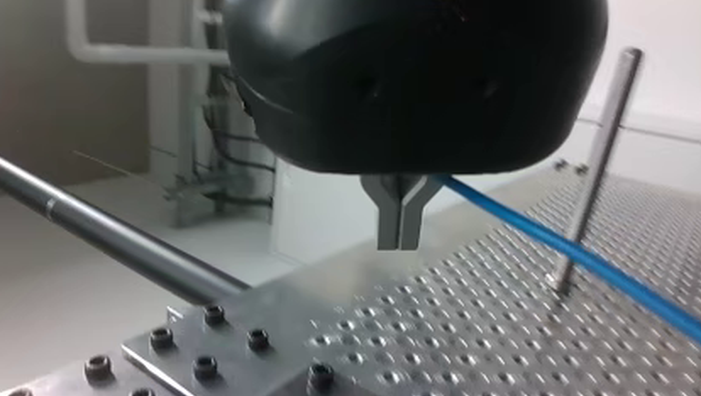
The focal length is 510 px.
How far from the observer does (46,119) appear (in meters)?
2.23

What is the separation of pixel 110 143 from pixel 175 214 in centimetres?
72.0

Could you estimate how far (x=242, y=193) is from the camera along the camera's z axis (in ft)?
7.18

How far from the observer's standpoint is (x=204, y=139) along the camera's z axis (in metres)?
2.10

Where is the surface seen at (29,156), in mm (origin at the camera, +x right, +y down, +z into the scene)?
(-1353, -174, 2210)

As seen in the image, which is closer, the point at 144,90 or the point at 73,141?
the point at 73,141

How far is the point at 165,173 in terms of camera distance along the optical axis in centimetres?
260.5

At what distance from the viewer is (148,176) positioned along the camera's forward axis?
8.580 feet

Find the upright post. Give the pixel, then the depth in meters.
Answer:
[598, 154], 0.315 meters

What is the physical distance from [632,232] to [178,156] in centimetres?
179.4

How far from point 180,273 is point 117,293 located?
1.39 m

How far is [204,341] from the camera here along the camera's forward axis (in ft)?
0.78

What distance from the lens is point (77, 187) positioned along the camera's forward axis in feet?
7.70

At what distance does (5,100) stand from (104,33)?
47.6cm

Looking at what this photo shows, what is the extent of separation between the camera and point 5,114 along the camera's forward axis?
2.10 metres

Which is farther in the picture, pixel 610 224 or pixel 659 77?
pixel 659 77

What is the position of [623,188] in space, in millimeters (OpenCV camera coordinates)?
(355, -12, 665)
